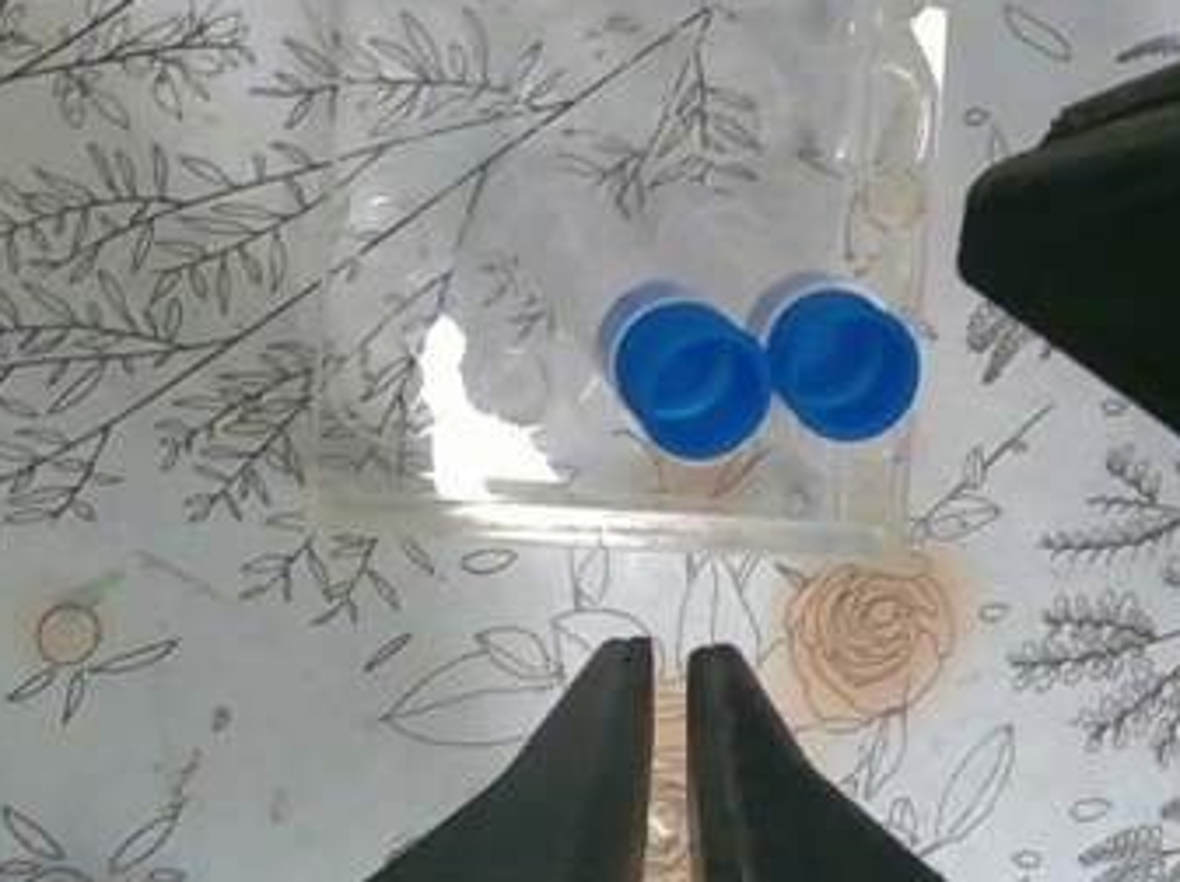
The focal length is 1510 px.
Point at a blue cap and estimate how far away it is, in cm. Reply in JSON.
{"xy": [845, 358], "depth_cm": 13.7}
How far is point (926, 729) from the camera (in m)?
0.23
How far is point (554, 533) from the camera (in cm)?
21.7
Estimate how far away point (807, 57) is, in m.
0.22
